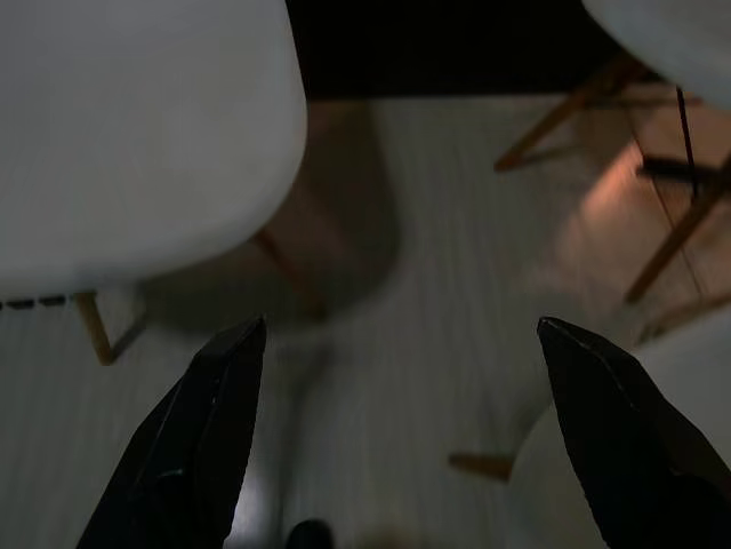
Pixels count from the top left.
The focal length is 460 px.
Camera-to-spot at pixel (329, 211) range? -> 89.8 cm.
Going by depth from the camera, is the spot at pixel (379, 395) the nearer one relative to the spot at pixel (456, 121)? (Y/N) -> Y.
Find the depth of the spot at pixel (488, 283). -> 84.3 cm.
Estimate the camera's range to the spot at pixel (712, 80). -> 52.1 cm.
